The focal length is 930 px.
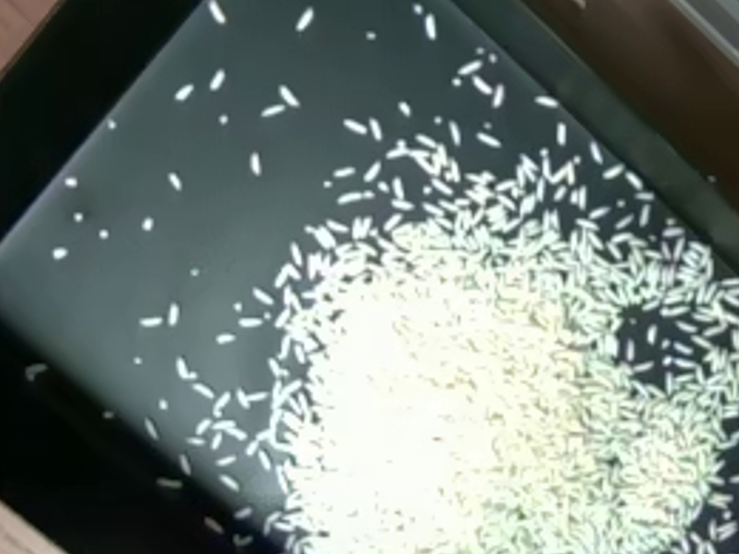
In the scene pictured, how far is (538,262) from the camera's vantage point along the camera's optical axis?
0.873ft

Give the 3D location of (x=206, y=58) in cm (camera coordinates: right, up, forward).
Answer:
(-4.4, 6.1, 27.7)

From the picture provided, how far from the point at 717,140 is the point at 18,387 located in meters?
0.219

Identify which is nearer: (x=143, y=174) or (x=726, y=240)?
(x=726, y=240)

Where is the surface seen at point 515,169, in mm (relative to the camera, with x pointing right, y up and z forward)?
(42, 31, 264)

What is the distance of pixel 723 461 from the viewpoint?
0.264 m

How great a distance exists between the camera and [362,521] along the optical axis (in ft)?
0.941

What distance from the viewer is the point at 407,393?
27.8 cm

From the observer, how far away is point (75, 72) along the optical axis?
26.3 cm

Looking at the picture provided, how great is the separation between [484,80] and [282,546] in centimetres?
15.4

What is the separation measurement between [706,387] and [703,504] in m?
0.037

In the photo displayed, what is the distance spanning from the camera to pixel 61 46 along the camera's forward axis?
0.826 feet

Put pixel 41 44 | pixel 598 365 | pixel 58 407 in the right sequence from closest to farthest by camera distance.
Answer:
pixel 41 44
pixel 598 365
pixel 58 407

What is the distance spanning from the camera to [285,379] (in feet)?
0.936

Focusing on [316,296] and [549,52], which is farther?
[316,296]

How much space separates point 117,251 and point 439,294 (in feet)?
0.310

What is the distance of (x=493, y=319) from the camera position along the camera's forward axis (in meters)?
0.271

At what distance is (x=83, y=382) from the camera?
0.298 m

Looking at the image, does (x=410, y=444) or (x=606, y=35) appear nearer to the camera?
(x=606, y=35)

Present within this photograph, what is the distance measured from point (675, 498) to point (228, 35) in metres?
0.188

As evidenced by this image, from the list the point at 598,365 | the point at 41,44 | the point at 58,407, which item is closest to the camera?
the point at 41,44

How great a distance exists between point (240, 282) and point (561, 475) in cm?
11.1

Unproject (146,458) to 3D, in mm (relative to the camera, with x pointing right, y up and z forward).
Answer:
(-66, -56, 298)
